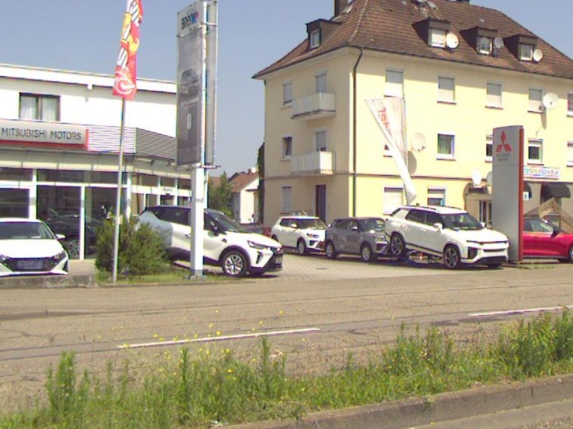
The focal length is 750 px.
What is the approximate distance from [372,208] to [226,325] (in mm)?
27278

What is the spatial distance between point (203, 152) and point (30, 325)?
26.8 ft

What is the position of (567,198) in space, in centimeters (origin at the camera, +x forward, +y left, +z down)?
(4379, -1647, -88)

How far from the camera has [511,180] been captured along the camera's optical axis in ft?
77.2

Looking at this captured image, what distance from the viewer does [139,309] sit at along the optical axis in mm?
12123

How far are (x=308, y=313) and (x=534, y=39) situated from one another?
38678 mm

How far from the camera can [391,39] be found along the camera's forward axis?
37817mm

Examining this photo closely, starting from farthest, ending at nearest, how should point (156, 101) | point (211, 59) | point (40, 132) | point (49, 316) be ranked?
point (156, 101) → point (40, 132) → point (211, 59) → point (49, 316)

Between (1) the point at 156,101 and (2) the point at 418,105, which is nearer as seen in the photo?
(1) the point at 156,101

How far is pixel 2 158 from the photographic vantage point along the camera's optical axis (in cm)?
2362

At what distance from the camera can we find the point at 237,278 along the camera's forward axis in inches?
674

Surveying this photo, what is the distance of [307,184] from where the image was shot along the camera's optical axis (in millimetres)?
39232

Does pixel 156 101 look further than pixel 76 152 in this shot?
Yes

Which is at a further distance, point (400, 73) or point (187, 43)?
point (400, 73)

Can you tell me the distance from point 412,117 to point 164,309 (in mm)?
28075

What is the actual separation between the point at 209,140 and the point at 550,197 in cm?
2315

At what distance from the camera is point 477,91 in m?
40.3

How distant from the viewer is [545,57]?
144ft

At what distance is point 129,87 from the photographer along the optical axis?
1592cm

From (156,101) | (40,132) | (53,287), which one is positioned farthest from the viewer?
(156,101)

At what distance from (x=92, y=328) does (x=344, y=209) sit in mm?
26683

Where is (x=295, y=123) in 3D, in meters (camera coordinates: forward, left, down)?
(40.32, -0.46, -4.71)

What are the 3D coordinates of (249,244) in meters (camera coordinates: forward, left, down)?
(18.92, 0.93, 0.73)
